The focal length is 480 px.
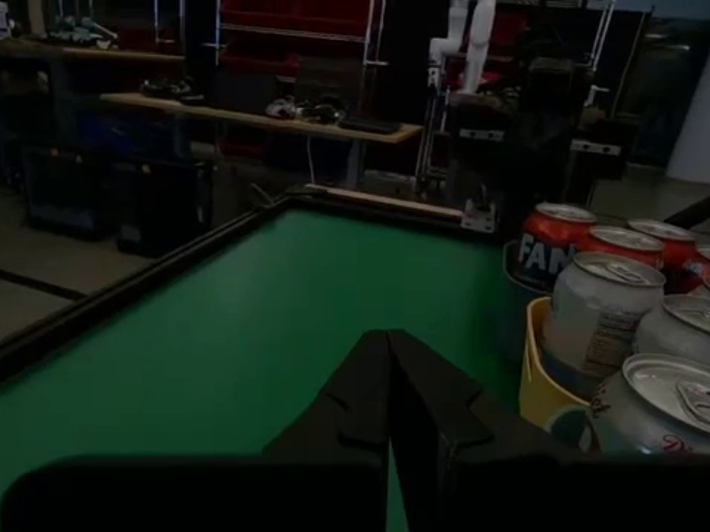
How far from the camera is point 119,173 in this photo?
8.290 ft

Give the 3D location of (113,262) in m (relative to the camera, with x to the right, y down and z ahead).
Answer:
(-1.260, -0.019, 2.437)

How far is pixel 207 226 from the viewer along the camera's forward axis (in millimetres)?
2572

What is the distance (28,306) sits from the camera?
1946 millimetres

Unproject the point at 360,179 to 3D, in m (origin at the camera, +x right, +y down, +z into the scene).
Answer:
(0.027, -0.504, 2.809)

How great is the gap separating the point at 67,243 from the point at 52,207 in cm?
28.3

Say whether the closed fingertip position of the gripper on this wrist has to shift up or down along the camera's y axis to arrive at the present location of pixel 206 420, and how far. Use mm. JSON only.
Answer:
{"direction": "down", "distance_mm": 82}

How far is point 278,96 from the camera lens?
268.9cm

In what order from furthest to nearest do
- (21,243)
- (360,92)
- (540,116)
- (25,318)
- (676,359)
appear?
(360,92)
(21,243)
(25,318)
(540,116)
(676,359)

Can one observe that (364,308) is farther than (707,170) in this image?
No

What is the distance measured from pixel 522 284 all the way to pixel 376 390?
34.1 centimetres

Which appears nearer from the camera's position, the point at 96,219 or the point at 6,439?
the point at 6,439

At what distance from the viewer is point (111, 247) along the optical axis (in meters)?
2.594

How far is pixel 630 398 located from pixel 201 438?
23.7cm

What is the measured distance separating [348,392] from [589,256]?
0.311 meters

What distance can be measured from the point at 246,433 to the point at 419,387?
0.258 meters

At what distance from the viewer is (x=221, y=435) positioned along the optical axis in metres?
0.301

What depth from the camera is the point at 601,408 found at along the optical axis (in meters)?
0.208

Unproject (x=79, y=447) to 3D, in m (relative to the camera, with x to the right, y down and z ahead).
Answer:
(-0.165, 0.108, 0.276)

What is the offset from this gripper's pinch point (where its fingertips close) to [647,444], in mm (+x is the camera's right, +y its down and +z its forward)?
(106, 48, 77)

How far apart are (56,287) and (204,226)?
762 mm

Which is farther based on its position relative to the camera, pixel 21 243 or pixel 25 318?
pixel 21 243

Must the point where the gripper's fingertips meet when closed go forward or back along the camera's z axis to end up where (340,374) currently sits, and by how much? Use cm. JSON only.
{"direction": "back", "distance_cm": 2.9}

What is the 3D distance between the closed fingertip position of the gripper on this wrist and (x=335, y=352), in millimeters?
301

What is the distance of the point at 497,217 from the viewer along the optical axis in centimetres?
75.3

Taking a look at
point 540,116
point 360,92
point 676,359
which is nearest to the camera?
point 676,359

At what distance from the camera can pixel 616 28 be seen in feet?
12.096
